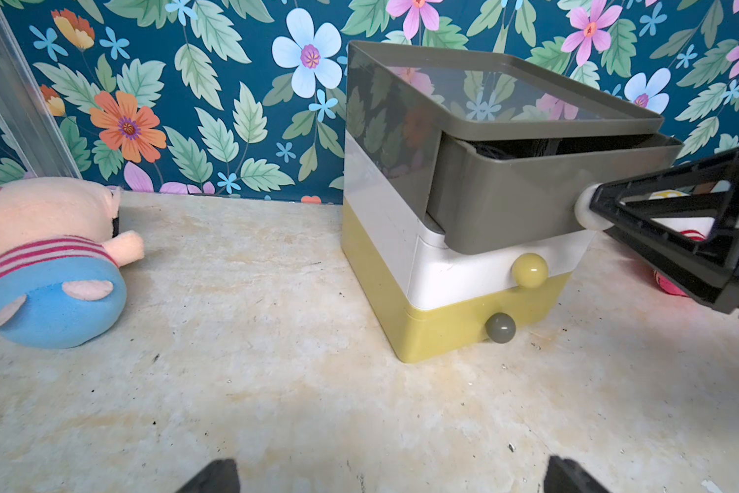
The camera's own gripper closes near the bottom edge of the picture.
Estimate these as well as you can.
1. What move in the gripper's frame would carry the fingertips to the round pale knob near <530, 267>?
right 4.5 inches, down 1.0 inches, forward 7.9 inches
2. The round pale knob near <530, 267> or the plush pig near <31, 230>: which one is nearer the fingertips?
round pale knob
